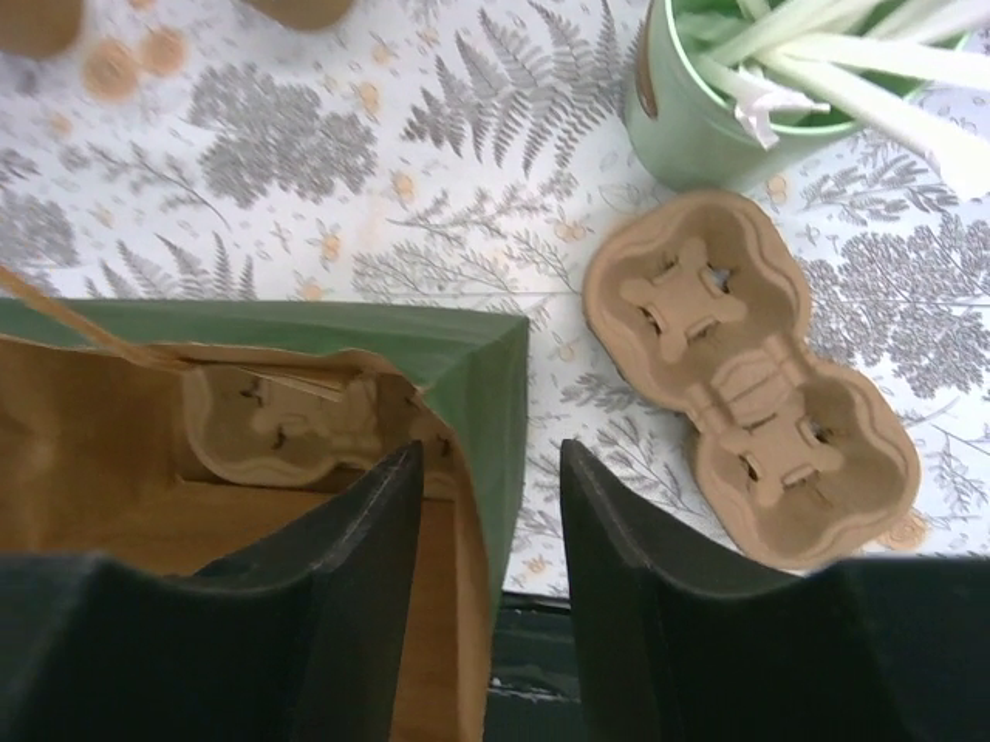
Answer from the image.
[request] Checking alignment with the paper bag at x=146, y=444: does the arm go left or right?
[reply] Left.
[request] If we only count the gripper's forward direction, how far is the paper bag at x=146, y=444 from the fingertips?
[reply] 106 mm.
